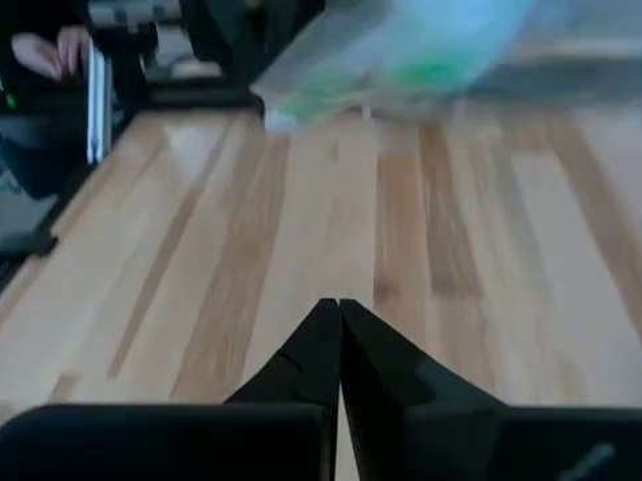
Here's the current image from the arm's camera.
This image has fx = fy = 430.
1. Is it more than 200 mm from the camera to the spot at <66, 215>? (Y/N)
Y
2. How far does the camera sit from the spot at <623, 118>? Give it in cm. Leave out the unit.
48.1
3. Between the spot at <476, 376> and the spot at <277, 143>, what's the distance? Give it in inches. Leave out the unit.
12.8
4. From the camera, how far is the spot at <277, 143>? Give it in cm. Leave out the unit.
49.6
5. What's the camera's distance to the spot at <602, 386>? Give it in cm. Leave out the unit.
27.7
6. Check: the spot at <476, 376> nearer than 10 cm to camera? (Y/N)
N
